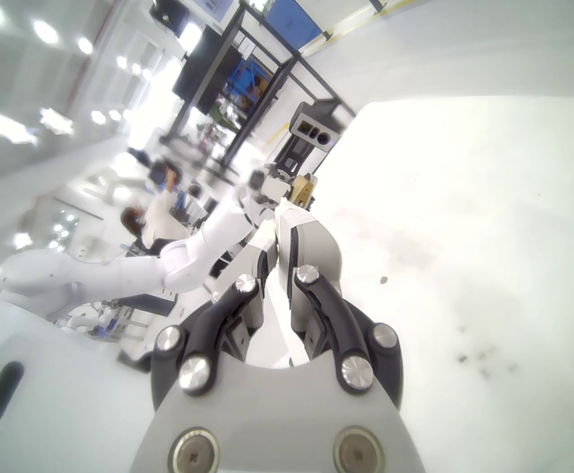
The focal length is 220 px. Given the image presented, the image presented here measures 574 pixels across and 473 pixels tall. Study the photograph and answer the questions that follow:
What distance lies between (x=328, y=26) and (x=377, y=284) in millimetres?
4594

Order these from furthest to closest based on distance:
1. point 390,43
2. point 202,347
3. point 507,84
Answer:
point 390,43 > point 507,84 > point 202,347

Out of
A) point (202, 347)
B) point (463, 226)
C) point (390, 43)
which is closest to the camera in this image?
point (202, 347)

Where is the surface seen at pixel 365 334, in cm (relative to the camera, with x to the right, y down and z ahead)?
(2.9, 3.7, 7.3)

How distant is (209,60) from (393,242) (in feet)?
4.167

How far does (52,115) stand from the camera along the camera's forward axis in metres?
3.450

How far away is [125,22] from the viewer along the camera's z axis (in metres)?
3.578

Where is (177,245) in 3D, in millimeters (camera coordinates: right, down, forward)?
(-256, 43, 520)

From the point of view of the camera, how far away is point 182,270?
492 mm

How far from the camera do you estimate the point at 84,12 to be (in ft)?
9.535

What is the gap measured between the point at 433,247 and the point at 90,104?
231.05 inches

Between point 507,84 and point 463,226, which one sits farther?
point 507,84

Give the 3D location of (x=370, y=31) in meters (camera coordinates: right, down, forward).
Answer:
(1.071, -2.392, 2.462)

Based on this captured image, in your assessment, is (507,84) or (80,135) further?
(80,135)

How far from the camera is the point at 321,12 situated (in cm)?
315.6

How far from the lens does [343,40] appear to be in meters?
3.083

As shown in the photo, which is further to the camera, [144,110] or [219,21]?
[144,110]

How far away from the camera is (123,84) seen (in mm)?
4026

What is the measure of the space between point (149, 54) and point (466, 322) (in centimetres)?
587.7

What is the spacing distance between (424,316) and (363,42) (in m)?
3.340

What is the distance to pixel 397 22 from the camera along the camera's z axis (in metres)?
2.032

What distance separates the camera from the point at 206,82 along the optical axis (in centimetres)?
114.8

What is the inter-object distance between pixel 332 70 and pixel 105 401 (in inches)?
145.28
